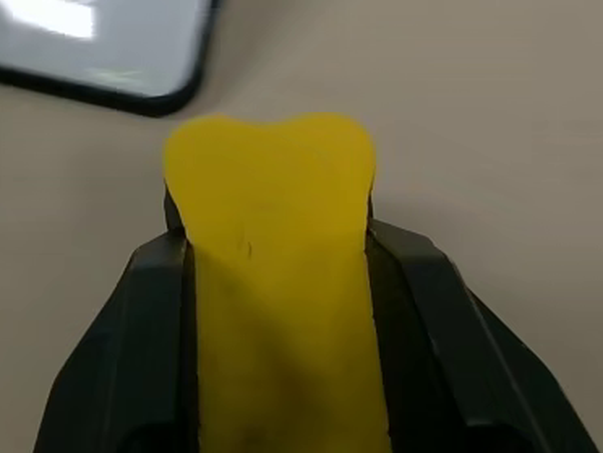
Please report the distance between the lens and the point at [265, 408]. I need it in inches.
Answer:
3.1
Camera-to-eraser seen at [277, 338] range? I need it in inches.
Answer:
3.2
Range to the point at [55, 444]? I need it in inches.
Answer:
2.3
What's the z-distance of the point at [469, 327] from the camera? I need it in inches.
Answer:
2.8
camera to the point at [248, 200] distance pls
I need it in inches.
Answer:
3.6
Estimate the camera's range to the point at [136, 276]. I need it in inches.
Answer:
3.0
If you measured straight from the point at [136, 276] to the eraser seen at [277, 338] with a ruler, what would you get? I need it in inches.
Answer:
0.8
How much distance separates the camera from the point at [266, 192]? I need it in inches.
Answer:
3.6
